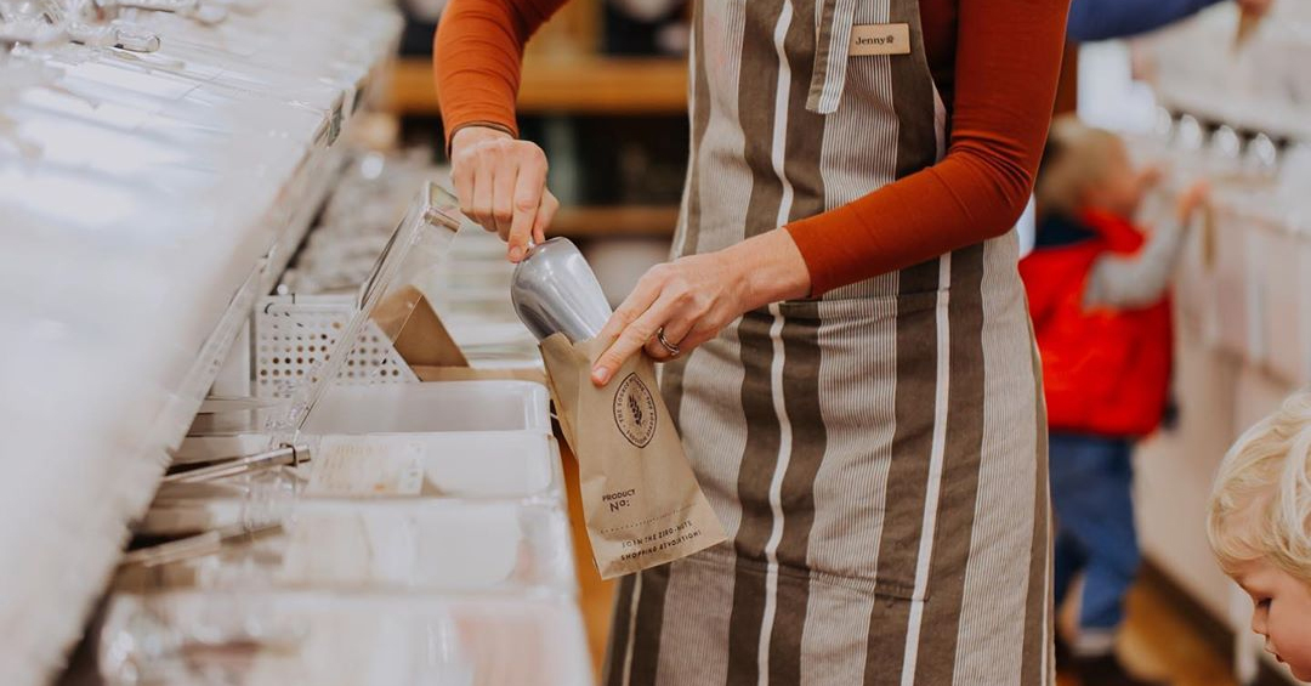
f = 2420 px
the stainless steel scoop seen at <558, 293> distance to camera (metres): 2.12
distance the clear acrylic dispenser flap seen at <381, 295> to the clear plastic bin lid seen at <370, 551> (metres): 0.49
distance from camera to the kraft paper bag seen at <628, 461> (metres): 2.10
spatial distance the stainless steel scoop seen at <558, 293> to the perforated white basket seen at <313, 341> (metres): 0.44
